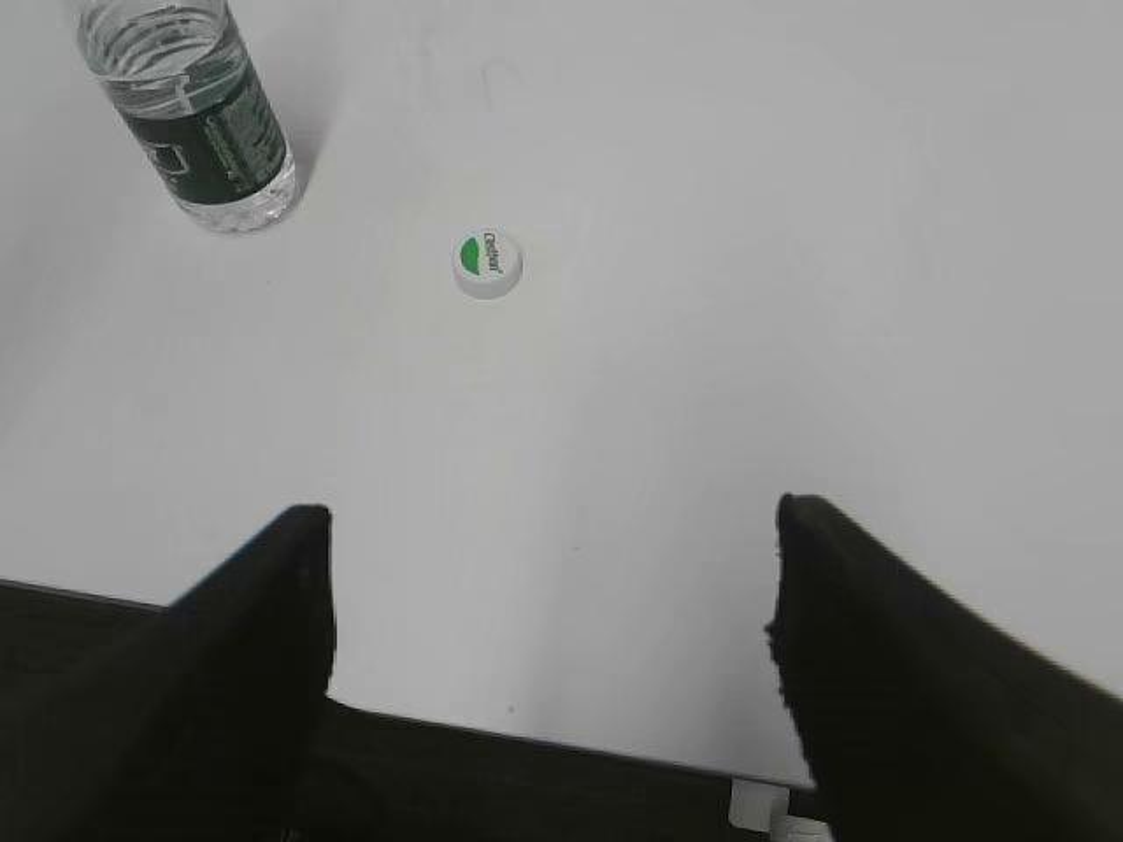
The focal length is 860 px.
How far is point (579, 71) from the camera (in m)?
0.46
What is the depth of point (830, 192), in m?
0.42
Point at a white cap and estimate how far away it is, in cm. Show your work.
Location: (485, 258)
Endpoints: (487, 228), (487, 299)
Apparent size = 299 - 228 = 71 px
Actual size ≈ 3.2 cm
Depth = focal length * actual size / apparent size = 860 * 3.2 / 71 = 38.8 cm
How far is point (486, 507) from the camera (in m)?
0.35
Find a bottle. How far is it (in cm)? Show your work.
Location: (169, 60)
Endpoints: (130, 127), (256, 73)
Apparent size = sqrt((256 - 130)^2 + (127 - 73)^2) = 137 px
Actual size ≈ 5.4 cm
Depth = focal length * actual size / apparent size = 860 * 5.4 / 137 = 33.9 cm
